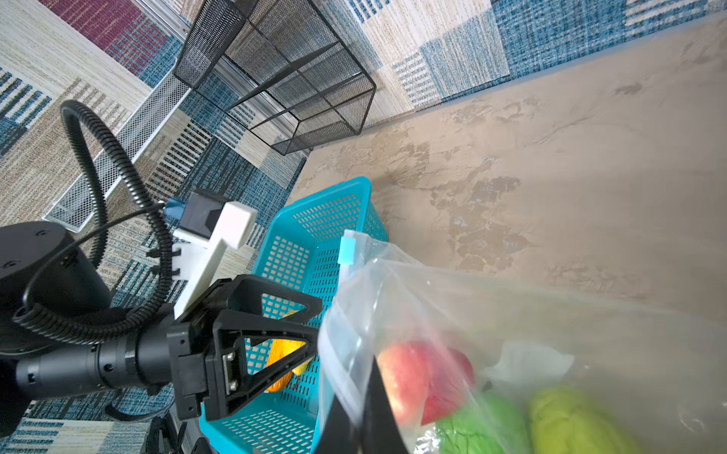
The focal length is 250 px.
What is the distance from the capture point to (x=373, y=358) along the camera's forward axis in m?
0.08

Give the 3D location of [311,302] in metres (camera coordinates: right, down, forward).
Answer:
(-0.048, 0.075, 0.259)

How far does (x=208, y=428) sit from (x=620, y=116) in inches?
24.95

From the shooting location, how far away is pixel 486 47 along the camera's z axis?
1.423 ft

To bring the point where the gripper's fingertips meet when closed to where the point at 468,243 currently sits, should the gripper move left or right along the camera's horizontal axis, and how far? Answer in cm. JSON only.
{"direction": "right", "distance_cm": 14.7}

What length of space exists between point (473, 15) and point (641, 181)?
0.32 metres

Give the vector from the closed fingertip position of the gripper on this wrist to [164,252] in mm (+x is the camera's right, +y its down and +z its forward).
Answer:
(-137, -31, 87)

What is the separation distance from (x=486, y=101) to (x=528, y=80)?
6.3cm

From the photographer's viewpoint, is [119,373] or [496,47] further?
[496,47]

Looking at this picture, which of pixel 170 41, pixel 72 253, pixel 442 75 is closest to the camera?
pixel 72 253

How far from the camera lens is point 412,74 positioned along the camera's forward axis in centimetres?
52.7

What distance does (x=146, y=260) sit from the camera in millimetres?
623

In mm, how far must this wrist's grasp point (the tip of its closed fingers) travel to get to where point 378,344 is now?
93

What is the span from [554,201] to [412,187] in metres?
0.21

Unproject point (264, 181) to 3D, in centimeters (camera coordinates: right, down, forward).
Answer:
(-30.2, -12.7, 82.0)

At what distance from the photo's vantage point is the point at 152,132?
1.936ft

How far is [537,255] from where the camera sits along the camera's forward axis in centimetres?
28.5

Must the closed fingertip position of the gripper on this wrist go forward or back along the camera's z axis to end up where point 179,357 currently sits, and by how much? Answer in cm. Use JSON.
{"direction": "forward", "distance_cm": 7.0}

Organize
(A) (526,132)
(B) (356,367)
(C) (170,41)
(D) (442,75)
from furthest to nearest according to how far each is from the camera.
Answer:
(C) (170,41), (D) (442,75), (A) (526,132), (B) (356,367)

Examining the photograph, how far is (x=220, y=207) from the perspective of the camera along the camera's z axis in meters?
0.19

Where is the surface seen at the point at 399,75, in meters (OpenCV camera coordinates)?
(0.084, -0.291, 0.540)

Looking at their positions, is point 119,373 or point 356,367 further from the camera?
point 119,373

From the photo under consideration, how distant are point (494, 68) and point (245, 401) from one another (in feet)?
1.85

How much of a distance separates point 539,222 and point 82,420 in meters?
0.93

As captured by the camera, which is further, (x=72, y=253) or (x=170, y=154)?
(x=170, y=154)

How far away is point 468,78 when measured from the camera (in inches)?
19.16

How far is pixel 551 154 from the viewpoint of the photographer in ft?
1.08
